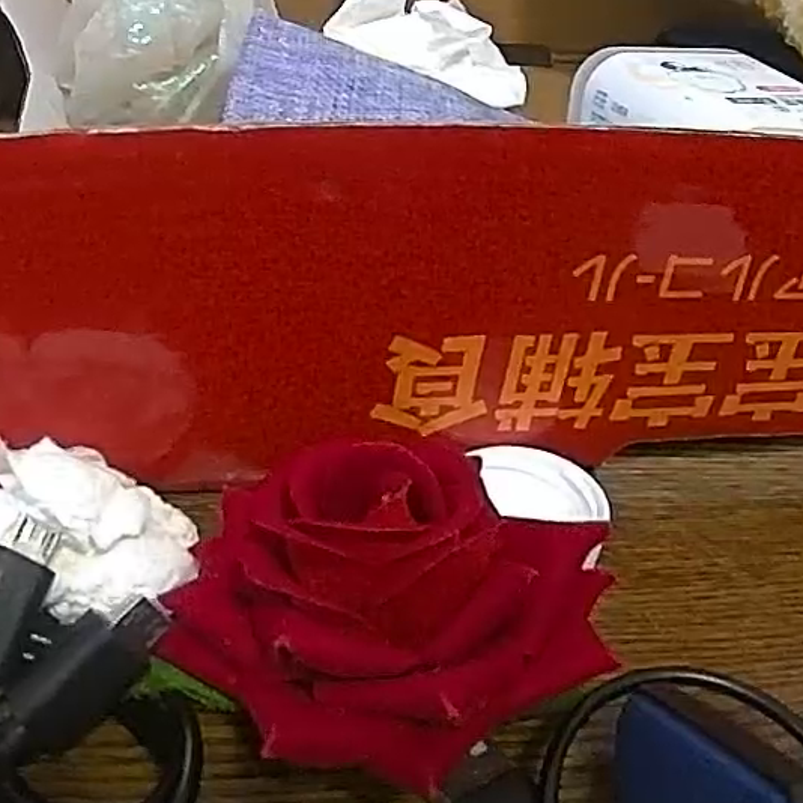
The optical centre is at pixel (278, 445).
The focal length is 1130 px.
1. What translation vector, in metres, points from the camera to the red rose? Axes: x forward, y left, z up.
(0.139, -0.013, -0.022)
